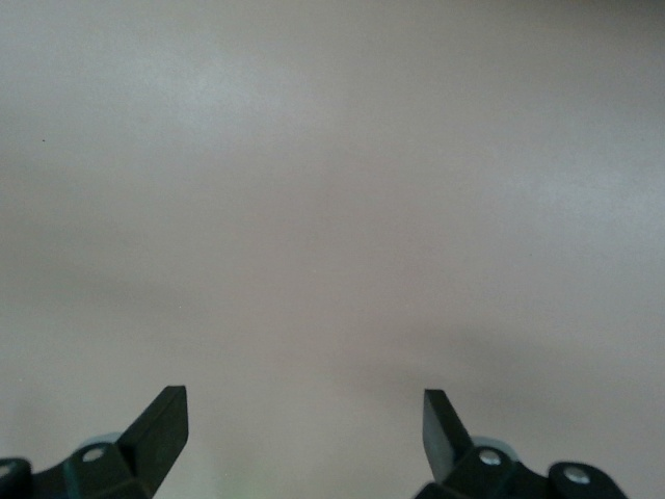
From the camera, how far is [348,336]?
0.559 metres

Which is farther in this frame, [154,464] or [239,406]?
[239,406]

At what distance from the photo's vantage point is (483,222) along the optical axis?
1.734ft

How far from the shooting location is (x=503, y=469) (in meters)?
0.100

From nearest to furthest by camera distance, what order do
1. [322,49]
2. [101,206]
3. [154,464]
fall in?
1. [154,464]
2. [322,49]
3. [101,206]

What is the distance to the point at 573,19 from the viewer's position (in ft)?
1.601

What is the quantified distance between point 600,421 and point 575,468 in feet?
1.928

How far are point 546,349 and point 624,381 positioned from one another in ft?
0.389

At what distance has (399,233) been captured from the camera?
0.535 meters

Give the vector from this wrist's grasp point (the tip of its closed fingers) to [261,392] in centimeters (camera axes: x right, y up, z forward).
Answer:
(-9.5, -14.3, 41.3)

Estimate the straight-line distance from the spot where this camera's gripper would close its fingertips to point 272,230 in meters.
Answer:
0.395

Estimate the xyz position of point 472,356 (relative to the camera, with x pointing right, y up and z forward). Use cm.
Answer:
(19.0, -14.5, 55.5)

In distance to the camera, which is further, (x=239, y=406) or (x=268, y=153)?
(x=239, y=406)

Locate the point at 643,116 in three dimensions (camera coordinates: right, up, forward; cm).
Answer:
(38.8, 16.9, 50.0)

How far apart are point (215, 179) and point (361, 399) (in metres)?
0.367

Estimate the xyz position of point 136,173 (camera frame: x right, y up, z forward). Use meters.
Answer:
(-0.268, 0.105, 0.539)

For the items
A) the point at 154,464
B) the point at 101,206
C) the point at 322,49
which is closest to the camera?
the point at 154,464

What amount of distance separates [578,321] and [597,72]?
1.056ft

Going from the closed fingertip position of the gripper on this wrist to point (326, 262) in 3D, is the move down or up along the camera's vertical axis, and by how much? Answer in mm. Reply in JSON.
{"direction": "up", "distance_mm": 44}

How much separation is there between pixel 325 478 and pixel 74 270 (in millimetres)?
471

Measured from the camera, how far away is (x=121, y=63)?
520 mm

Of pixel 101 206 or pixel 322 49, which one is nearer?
pixel 322 49

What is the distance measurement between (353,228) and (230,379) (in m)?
0.281

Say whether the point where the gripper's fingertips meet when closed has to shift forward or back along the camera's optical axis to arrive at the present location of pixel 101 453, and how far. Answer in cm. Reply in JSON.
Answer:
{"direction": "back", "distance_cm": 5.7}

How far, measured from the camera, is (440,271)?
54.0 cm

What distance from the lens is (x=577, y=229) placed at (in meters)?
0.524

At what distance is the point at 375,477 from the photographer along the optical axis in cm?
58.8
